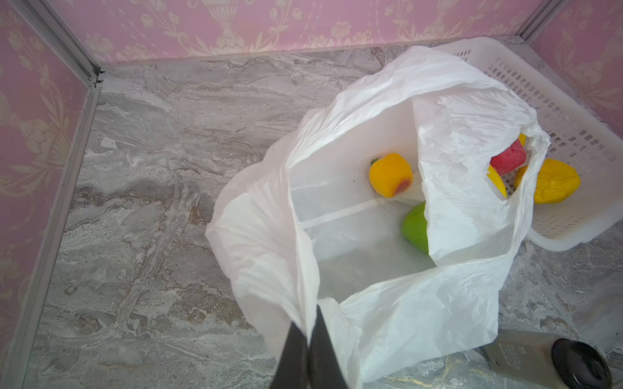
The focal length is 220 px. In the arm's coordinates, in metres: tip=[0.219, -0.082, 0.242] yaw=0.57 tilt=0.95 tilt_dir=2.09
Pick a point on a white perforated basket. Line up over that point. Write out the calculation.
White perforated basket: at (568, 223)
Spot straight below the gripper: (294, 314)
Gap right in the image ≈ 0.354 m
Gap up in the image ≈ 0.097 m
Image right, in the arm's axes = (cos(yaw), sin(yaw)) = (cos(0.57), sin(0.57)) = (0.842, 0.540)
Image up, in the arm's axes = (-sin(yaw), cos(yaw)) = (-0.540, 0.842)
Move = gap right × image right + gap up × image up = 0.354 × (0.842, 0.540) + 0.097 × (-0.540, 0.842) = (0.246, 0.273) m
Goal = tip + move = (0.219, -0.082) + (0.246, 0.273) = (0.465, 0.191) m
Length of the move = √(0.246² + 0.273²) = 0.367 m
Lined up to begin with (within 0.02 m)? 0.367 ≥ 0.02, so no
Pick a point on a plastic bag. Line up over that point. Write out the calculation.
Plastic bag: at (308, 243)
Spot straight below the gripper: (294, 314)
Gap right in the image ≈ 0.000 m
Gap up in the image ≈ 0.028 m
Image right, in the arm's axes = (cos(yaw), sin(yaw)) = (cos(0.57), sin(0.57)) = (0.842, 0.540)
Image up, in the arm's axes = (-sin(yaw), cos(yaw)) = (-0.540, 0.842)
Move = gap right × image right + gap up × image up = 0.000 × (0.842, 0.540) + 0.028 × (-0.540, 0.842) = (-0.015, 0.024) m
Goal = tip + move = (0.219, -0.082) + (-0.015, 0.024) = (0.204, -0.058) m
Length of the move = √((-0.015)² + 0.024²) = 0.028 m
Lined up to begin with (within 0.02 m)? 0.028 ≥ 0.02, so no
